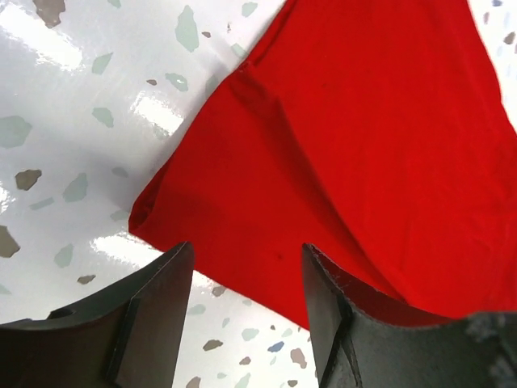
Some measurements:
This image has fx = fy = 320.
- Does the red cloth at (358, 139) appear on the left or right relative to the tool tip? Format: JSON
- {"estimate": "right"}
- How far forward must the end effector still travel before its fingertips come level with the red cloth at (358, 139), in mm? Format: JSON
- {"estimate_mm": 122}
